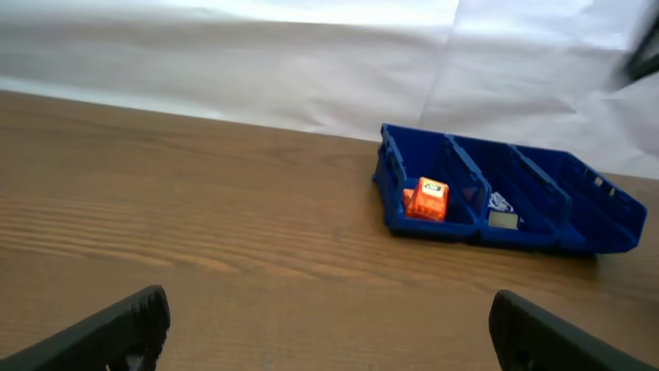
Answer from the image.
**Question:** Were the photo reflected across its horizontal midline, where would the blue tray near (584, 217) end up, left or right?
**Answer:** right

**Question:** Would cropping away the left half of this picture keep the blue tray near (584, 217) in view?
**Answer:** yes

